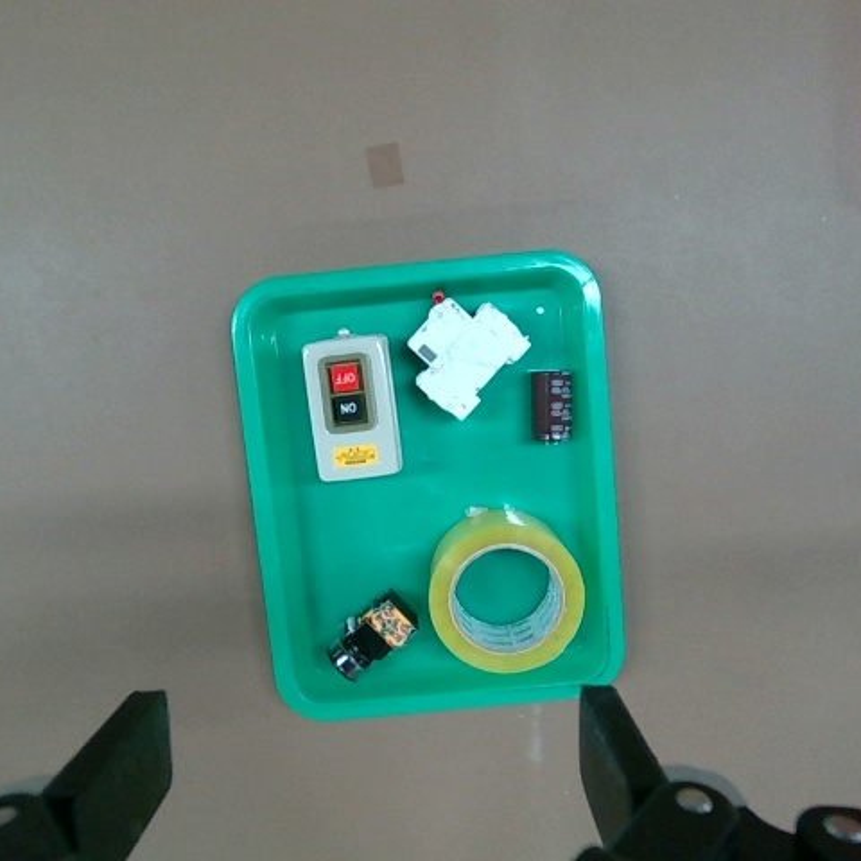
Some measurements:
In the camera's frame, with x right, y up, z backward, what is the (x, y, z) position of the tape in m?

(0.069, -0.119, -0.541)

